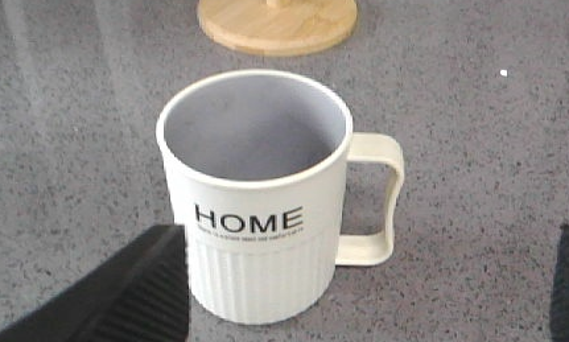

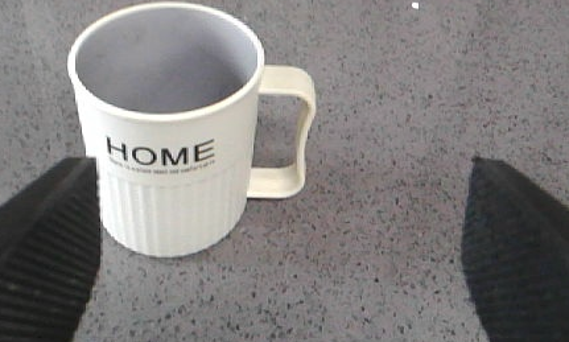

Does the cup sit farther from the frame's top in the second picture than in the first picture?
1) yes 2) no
2
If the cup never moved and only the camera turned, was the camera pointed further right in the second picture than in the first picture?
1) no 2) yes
2
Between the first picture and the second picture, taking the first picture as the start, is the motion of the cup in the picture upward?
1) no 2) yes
2
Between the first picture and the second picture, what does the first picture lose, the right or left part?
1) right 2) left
1
